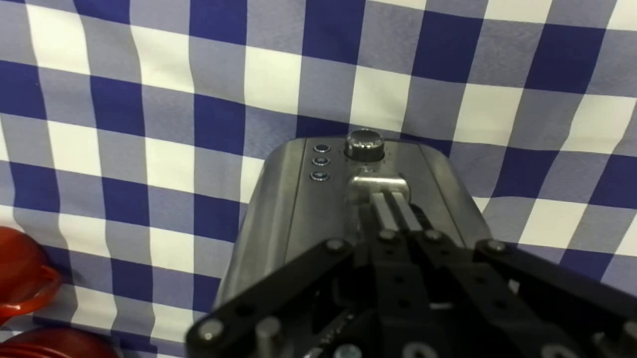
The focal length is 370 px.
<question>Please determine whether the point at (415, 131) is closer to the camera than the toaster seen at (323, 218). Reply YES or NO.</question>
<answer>NO</answer>
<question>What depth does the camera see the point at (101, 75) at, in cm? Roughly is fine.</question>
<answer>28 cm</answer>
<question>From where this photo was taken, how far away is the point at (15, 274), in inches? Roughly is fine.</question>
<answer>13 in</answer>
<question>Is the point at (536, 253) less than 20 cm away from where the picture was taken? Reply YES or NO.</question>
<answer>NO</answer>
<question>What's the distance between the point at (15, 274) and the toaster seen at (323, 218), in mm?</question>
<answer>316 mm</answer>
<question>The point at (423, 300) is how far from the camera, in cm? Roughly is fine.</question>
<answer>9 cm</answer>
